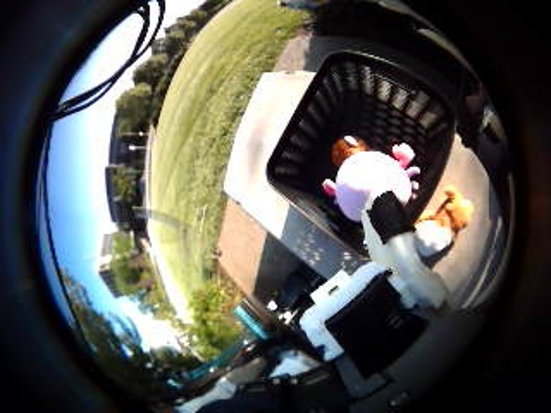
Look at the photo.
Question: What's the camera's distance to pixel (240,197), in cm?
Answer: I'd estimate 56.9 cm.

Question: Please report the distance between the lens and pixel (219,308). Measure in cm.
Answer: Close to 143.1 cm.

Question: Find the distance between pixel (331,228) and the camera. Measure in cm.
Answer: Estimated at 23.7 cm.

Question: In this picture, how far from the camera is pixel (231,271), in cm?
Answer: I'd estimate 171.0 cm.

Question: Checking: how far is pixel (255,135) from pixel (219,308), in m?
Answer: That's roughly 2.124 m.

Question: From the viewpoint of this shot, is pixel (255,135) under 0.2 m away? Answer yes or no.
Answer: No

